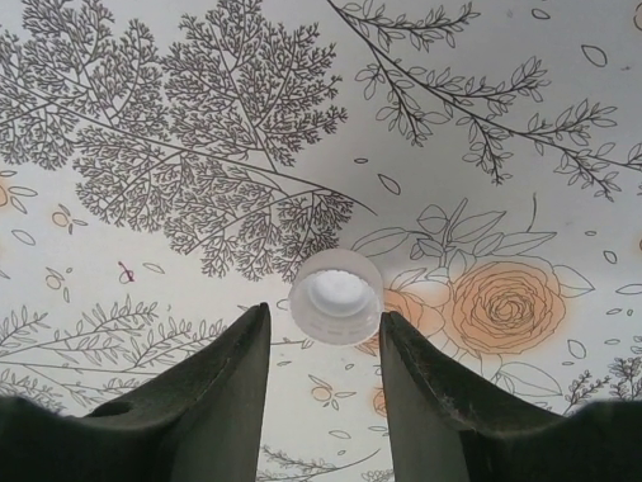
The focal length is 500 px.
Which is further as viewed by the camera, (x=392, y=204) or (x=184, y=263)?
(x=184, y=263)

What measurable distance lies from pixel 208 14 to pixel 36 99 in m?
0.062

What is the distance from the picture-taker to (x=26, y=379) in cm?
21.6

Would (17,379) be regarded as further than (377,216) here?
Yes

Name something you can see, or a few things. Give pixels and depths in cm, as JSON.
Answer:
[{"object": "whitish bottle cap", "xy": [336, 296], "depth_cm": 16.1}]

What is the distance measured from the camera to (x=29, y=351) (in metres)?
0.207

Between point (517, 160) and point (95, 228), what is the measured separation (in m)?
0.139

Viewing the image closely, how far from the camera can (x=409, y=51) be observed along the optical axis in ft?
0.437

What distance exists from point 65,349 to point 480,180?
0.173m

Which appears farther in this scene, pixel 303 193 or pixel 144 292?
pixel 144 292

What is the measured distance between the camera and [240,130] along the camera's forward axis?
0.150 meters

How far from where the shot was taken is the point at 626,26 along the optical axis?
0.405ft

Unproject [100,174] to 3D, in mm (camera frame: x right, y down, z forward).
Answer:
(-71, -22, 163)

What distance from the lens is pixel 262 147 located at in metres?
0.151

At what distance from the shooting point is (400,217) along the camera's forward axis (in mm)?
156

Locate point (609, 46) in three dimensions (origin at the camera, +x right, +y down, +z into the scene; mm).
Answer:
(74, -50, 126)

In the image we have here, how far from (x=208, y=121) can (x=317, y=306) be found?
0.218ft

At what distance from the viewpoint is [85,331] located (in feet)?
0.646
